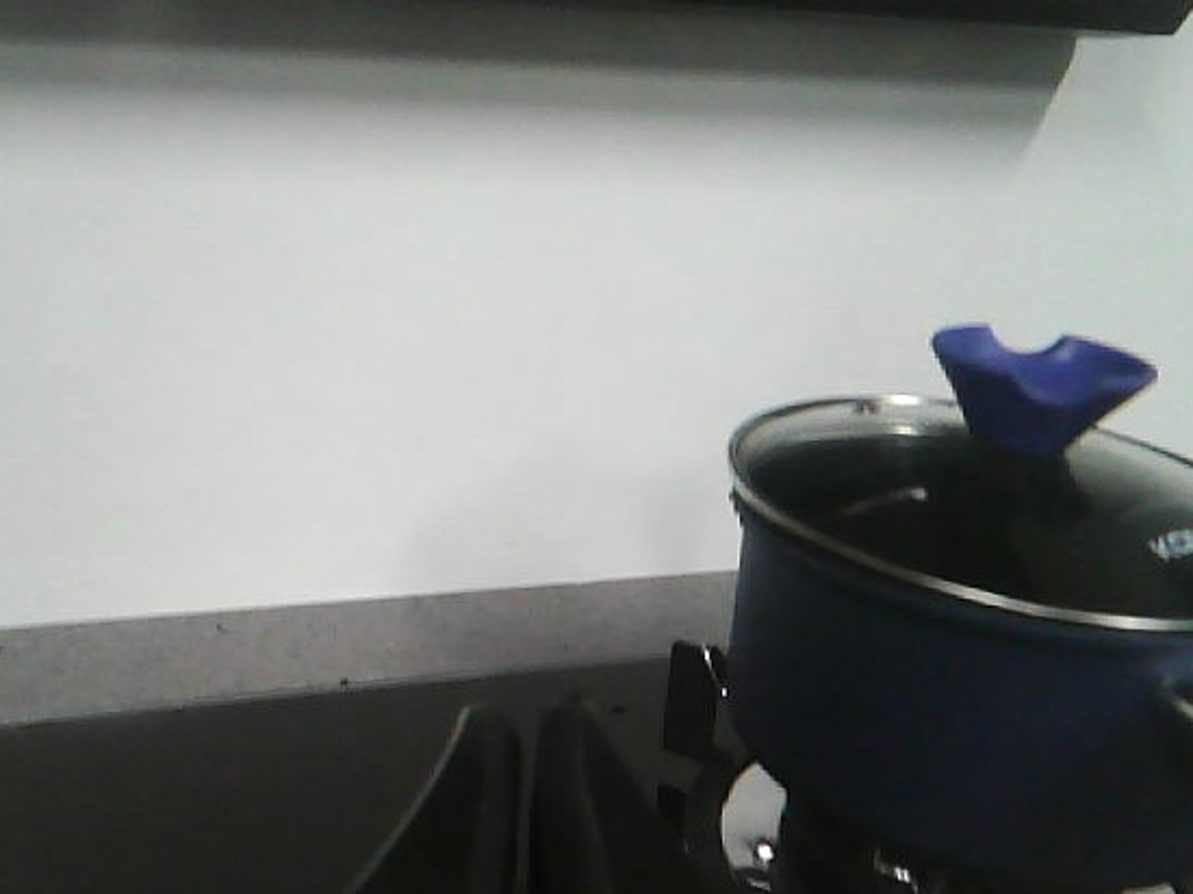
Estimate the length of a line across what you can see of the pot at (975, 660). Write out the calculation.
True span ≈ 15.6 cm
Edge pixels: (976, 326), (976, 871)
Span in the image = 871 - 326 = 545 px
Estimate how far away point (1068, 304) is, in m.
0.633
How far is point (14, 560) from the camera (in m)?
0.515
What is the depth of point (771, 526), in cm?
30.8
